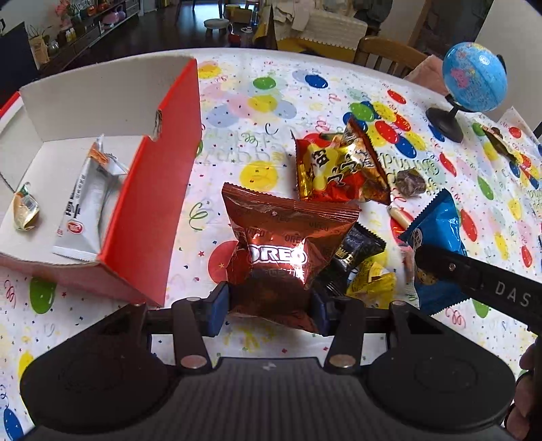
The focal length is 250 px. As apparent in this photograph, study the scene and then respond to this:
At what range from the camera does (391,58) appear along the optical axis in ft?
2.109

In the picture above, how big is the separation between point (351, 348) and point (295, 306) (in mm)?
65

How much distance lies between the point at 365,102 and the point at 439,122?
0.168 metres

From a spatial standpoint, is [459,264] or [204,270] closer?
[459,264]

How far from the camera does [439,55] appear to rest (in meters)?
2.084

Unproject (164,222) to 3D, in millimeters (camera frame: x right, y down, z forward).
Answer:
(-82, -3, 187)

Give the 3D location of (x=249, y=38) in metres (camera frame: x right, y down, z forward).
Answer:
(-0.161, -1.631, 1.763)

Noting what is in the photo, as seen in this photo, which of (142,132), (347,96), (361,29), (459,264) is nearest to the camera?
(459,264)

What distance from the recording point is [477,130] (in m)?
0.399

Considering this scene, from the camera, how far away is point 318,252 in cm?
14.0

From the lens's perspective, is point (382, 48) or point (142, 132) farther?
point (382, 48)

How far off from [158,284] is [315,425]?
167 mm

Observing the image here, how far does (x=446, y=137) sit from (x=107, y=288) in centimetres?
55.4

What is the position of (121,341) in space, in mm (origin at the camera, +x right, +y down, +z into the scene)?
(-45, 35, 62)

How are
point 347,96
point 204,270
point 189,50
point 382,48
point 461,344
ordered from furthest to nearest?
point 382,48 > point 189,50 > point 347,96 > point 204,270 > point 461,344

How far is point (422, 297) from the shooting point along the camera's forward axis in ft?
0.536

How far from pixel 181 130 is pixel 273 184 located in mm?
110

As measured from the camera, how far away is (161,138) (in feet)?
0.528

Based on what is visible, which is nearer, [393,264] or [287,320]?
[287,320]

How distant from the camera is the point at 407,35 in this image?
138.0 centimetres

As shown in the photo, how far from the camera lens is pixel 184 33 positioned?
212.2 cm

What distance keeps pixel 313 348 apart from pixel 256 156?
20.8cm

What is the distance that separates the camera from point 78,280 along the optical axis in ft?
0.436
